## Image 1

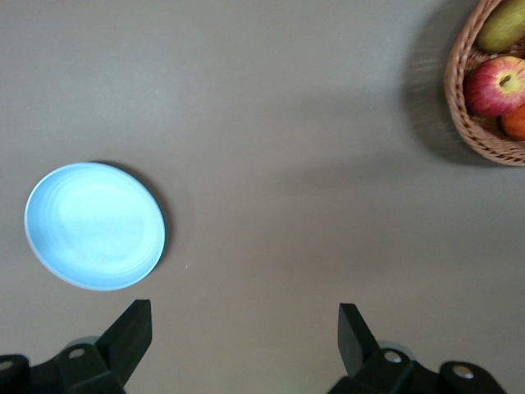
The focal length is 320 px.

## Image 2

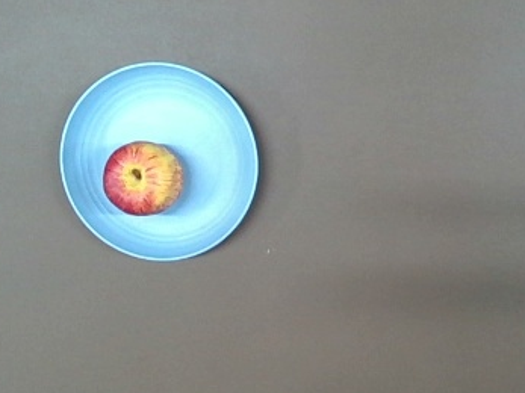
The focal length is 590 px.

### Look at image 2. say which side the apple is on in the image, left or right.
left

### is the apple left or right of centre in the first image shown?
right

